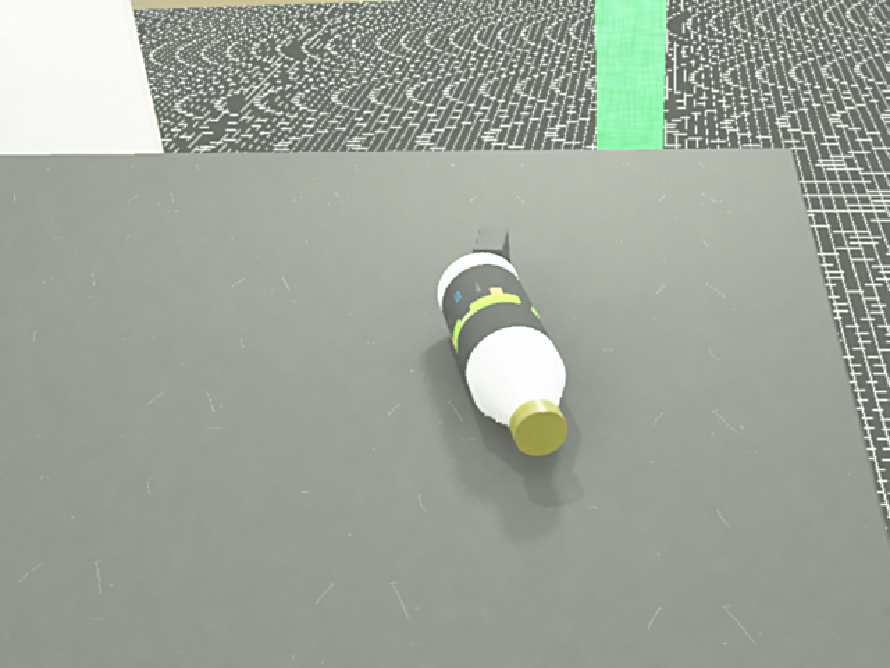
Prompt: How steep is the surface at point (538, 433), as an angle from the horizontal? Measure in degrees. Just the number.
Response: 90

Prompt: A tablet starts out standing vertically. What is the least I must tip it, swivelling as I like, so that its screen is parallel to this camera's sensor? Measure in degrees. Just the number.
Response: 31

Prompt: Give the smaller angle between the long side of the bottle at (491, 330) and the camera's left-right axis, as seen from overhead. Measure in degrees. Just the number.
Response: 80

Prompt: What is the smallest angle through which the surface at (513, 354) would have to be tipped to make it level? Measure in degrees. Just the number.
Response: 25

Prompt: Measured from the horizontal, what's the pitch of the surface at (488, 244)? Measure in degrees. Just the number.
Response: 2

